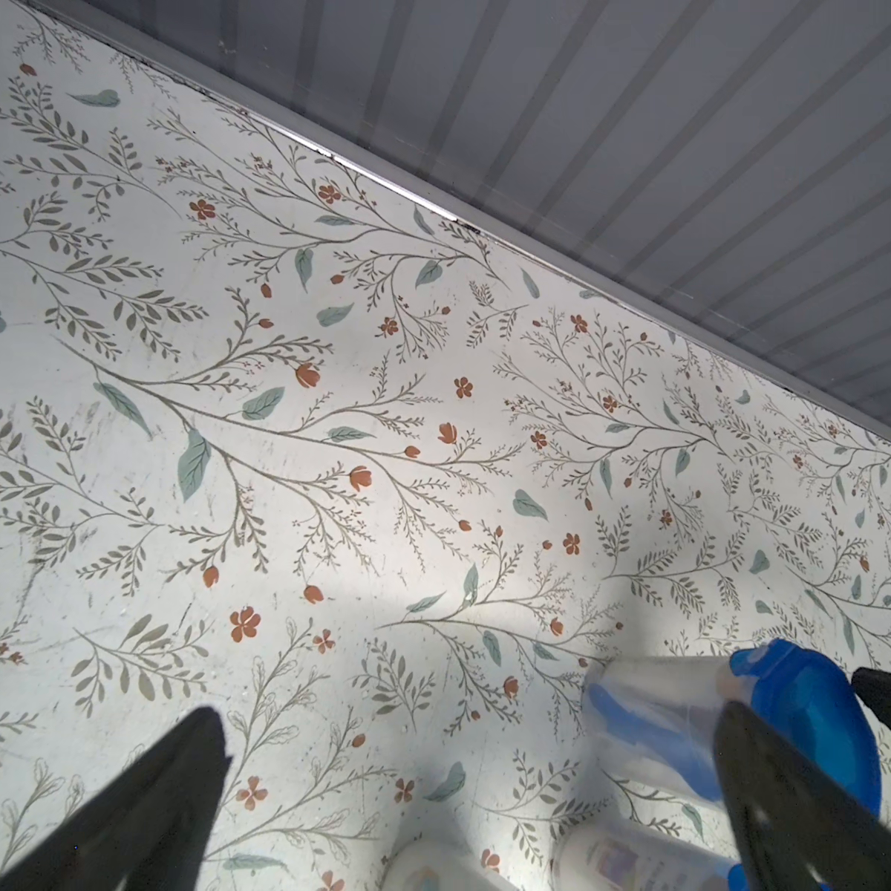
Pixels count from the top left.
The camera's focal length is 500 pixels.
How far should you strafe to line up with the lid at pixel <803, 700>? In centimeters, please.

right: 16.0

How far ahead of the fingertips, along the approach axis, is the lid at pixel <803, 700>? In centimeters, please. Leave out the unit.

9.5

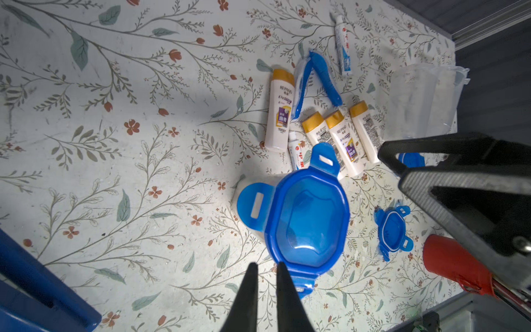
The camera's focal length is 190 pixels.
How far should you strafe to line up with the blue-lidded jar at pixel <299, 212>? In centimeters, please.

right: 2.7

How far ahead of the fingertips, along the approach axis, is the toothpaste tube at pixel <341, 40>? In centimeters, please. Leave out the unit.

35.5

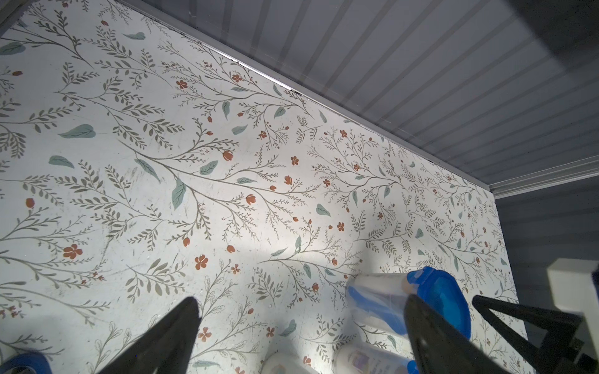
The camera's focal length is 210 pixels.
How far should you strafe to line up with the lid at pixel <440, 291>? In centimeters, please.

right: 16.0

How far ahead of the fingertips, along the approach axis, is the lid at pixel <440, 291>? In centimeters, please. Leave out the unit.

9.8

